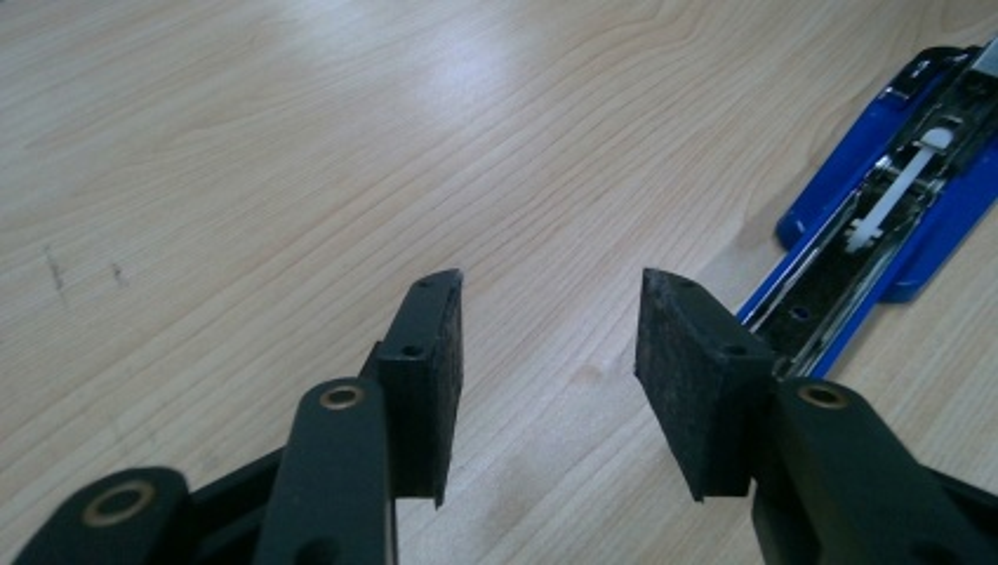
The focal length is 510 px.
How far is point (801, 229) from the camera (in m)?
0.181
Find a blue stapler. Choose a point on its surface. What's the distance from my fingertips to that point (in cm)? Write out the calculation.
Where the fingertips would meet: at (542, 316), depth ≈ 11.4 cm
Blue stapler: at (900, 194), depth ≈ 16.6 cm
Forward = object depth - fingertip depth = 16.6 - 11.4 = 5.2 cm
Right of the fingertips ≈ 12.2 cm
Down from the fingertips ≈ -3.6 cm
Total distance = √(forward² + right² + down²) = √(5.2² + 12.2² + (-3.6)²) = 13.7 cm
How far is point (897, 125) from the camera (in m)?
0.194
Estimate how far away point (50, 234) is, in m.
0.223
